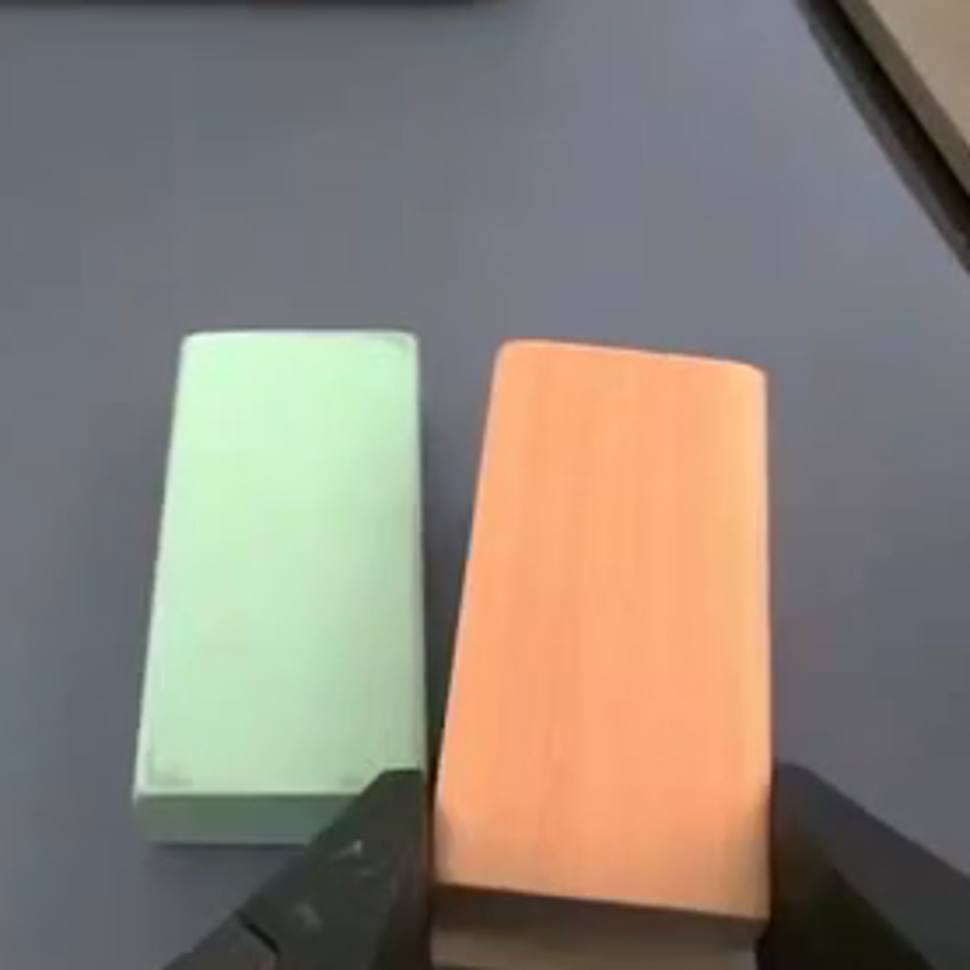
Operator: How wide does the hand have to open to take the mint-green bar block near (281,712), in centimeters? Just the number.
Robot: 2.6
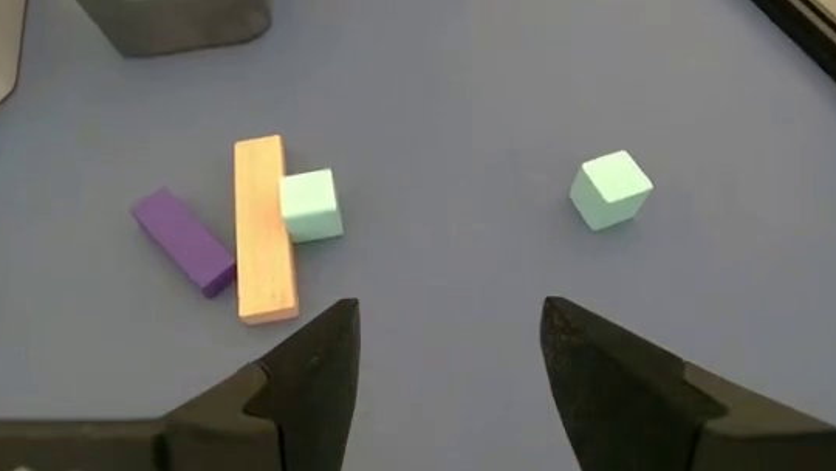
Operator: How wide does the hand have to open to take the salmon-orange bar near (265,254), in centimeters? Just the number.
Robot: 2.8
